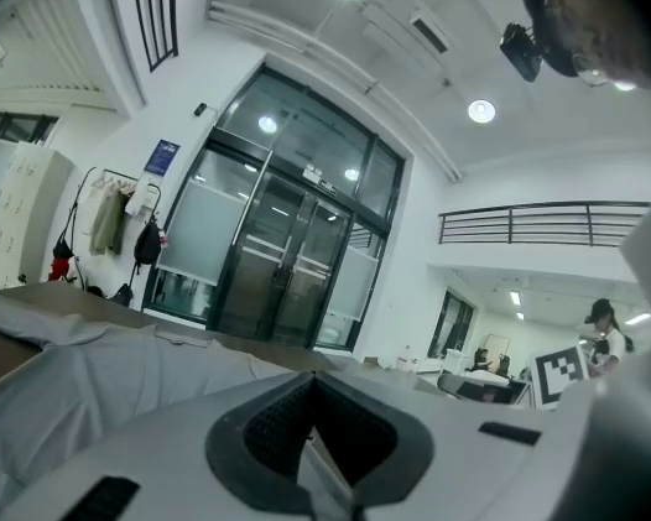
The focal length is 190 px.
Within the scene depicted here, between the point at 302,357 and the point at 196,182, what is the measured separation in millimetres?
2618

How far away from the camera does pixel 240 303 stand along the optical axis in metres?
2.415

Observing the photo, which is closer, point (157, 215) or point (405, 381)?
point (157, 215)

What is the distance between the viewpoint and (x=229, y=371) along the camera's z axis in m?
0.391

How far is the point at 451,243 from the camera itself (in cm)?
363.0

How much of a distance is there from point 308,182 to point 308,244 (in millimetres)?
957

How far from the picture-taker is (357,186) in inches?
132.71

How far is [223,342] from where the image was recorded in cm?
55.7

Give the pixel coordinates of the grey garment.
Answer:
[95,368]

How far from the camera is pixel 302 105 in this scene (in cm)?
287.2

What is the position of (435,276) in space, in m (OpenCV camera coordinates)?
(2.542, 0.334, 4.051)

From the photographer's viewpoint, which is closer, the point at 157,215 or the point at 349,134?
the point at 157,215

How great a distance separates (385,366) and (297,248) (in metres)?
2.743

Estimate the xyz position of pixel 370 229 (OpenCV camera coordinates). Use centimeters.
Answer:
(86.1, -59.4, 354.5)

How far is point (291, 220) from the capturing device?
275.5cm

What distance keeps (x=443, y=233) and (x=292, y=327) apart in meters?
3.811

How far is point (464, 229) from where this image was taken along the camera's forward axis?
3564mm

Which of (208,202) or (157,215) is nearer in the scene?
(157,215)
